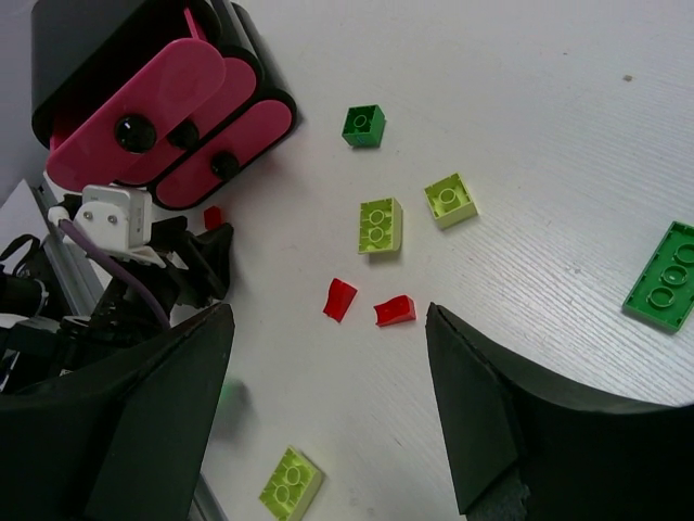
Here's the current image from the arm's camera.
The gripper's remaining advance to be level with the small dark green lego at pixel (364,124) is 276 mm.
With respect to the fingers, the small dark green lego at pixel (364,124) is located on the right.
The approach-axis offset between the TCP and the red lego at pixel (398,309) is 105 mm.
In the photo, the red lego at pixel (398,309) is found to the right of the gripper.
